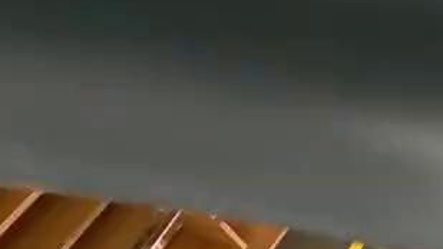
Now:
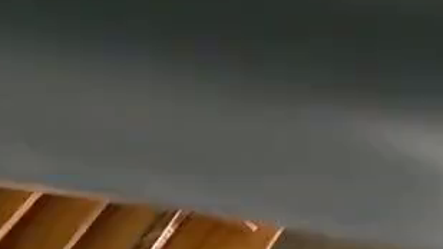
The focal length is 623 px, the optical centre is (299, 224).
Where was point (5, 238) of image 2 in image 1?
out of view
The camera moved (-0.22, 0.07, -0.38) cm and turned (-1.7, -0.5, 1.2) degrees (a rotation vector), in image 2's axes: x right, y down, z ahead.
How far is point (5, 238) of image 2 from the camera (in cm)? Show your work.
Match in image 1: out of view, so can't triangulate
Depth ≈ 28.9 cm
